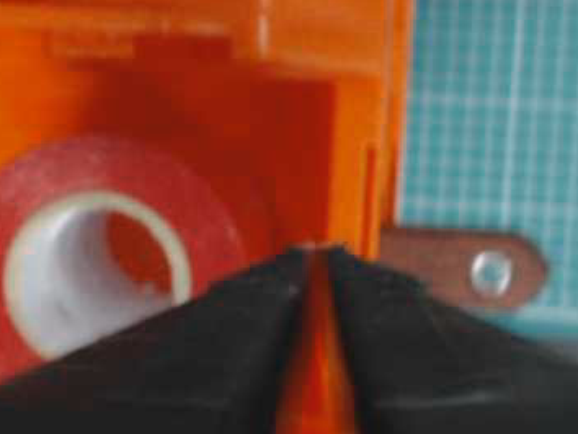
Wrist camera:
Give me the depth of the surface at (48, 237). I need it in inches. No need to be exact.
8

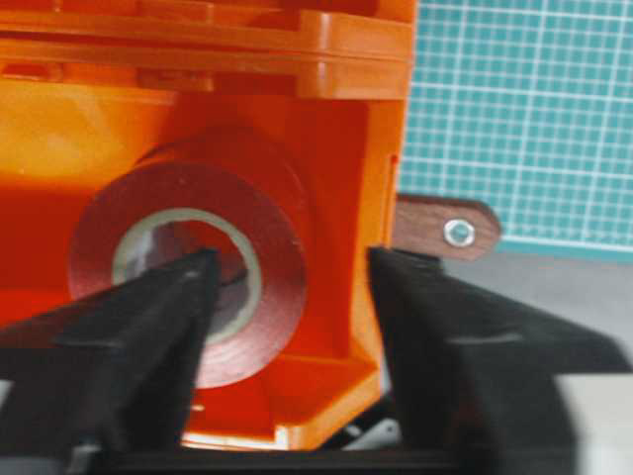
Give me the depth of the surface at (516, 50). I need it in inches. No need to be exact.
16

